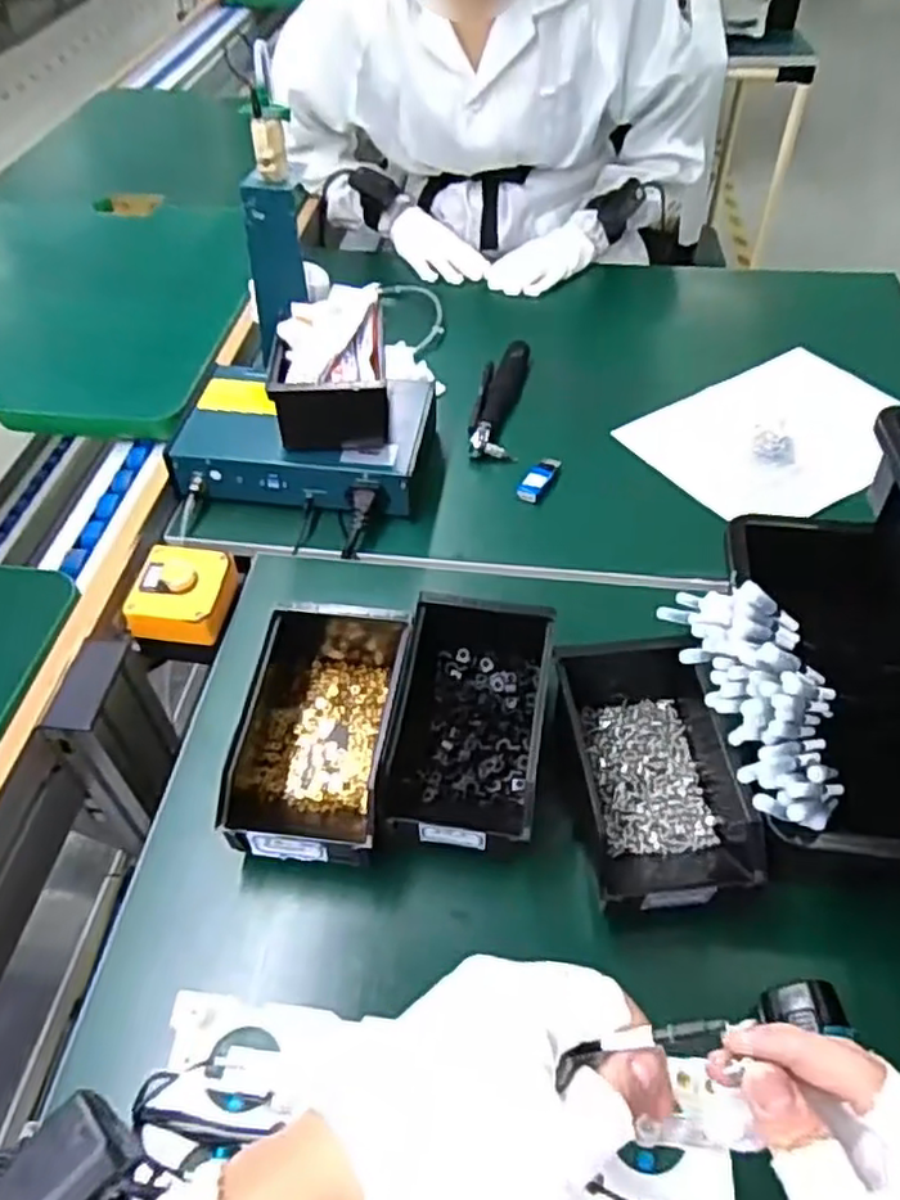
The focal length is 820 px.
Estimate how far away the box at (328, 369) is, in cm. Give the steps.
Opposite edges: (334, 287), (334, 452)
Actual span ~ 15.7 cm
Apparent span = 452 - 287 = 165 px
Depth = focal length * actual span / apparent span = 820 * 15.7 / 165 = 78.0 cm
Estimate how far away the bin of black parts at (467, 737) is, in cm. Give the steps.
Opposite edges: (482, 603), (450, 846)
Actual span ~ 17.8 cm
Apparent span = sqrt((482 - 450)**2 + (846 - 603)**2) = 245 px
Depth = focal length * actual span / apparent span = 820 * 17.8 / 245 = 59.6 cm
